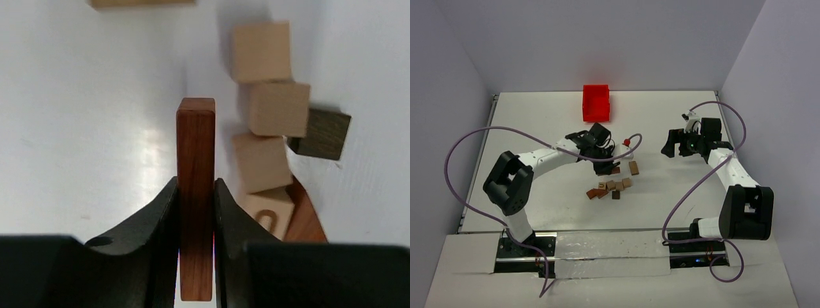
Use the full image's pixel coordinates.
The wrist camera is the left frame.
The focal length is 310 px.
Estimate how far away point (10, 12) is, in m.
0.181
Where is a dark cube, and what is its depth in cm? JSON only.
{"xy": [320, 133], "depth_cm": 19.1}
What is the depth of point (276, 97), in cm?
16.9
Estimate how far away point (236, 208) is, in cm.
10.3
